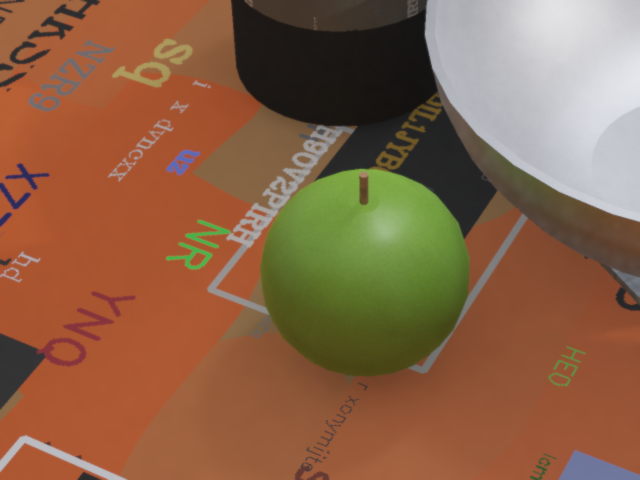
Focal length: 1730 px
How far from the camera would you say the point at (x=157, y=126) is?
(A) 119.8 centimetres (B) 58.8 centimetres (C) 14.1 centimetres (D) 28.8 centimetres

(B) 58.8 centimetres

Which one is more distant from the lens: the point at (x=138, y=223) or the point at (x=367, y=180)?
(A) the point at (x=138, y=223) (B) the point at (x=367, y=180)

(A) the point at (x=138, y=223)

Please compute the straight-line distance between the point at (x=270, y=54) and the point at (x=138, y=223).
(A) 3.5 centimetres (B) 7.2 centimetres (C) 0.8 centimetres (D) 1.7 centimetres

(B) 7.2 centimetres

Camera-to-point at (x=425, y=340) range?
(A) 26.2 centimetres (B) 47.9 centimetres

(B) 47.9 centimetres

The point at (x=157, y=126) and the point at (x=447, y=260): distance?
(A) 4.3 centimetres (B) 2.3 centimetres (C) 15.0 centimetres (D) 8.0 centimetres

(C) 15.0 centimetres

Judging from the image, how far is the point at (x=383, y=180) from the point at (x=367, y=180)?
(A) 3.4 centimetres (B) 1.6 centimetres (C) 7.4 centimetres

(B) 1.6 centimetres

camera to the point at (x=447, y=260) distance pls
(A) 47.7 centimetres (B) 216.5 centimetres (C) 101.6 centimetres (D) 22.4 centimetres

(A) 47.7 centimetres

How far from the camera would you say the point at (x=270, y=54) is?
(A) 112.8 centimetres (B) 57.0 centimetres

(B) 57.0 centimetres

